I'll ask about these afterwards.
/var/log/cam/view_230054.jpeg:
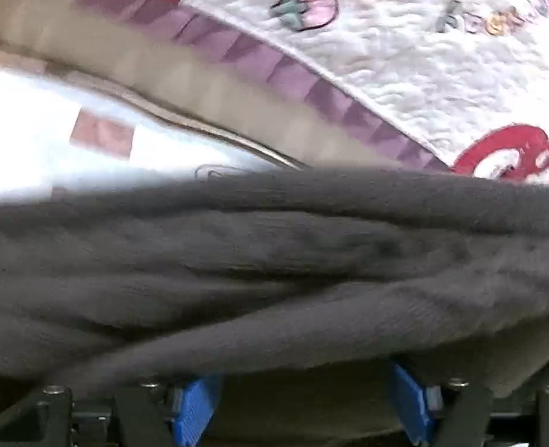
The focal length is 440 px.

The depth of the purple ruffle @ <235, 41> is 481 millimetres.
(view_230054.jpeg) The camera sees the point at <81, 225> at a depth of 124 millimetres.
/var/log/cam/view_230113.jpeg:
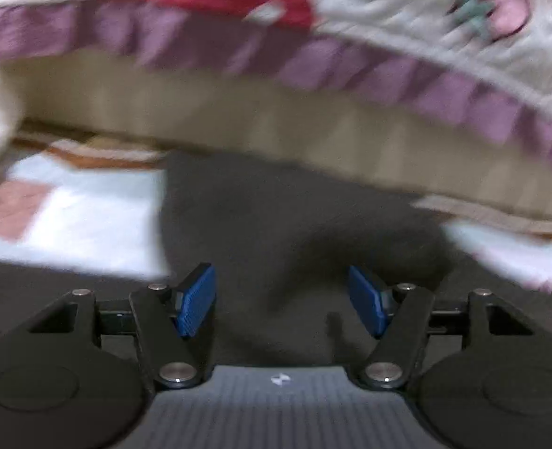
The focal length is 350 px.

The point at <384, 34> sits 216 millimetres from the camera.
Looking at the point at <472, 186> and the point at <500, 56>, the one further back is the point at <472, 186>.
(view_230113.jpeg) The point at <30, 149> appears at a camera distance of 286 millimetres.
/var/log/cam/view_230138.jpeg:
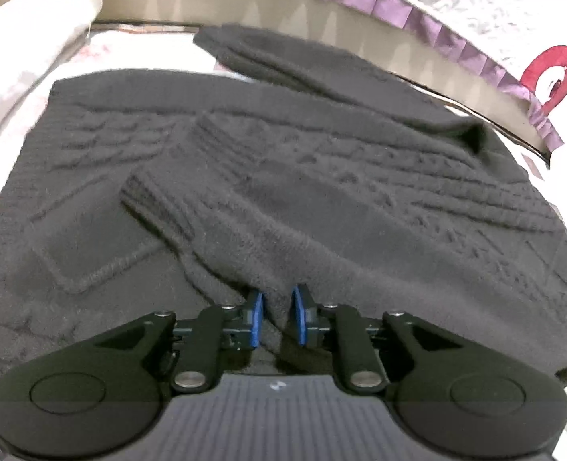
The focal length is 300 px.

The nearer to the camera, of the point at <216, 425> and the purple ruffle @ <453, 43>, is the point at <216, 425>.
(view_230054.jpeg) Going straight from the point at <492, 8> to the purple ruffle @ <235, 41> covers 323 millimetres.
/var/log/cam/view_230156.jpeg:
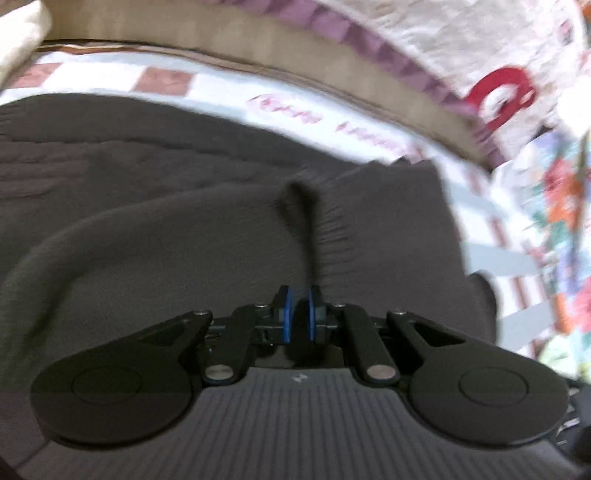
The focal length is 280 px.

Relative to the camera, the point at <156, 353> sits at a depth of 65 millimetres.
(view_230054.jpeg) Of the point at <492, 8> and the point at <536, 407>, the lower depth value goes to the point at <536, 407>.
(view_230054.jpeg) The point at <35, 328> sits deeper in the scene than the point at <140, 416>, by 34 millimetres.
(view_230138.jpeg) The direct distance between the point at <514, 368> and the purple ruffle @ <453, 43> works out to 462 millimetres.
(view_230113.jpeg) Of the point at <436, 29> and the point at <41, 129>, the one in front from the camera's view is the point at <436, 29>.
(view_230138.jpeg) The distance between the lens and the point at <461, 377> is 55 millimetres.
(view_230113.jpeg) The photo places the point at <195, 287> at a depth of 117 millimetres.
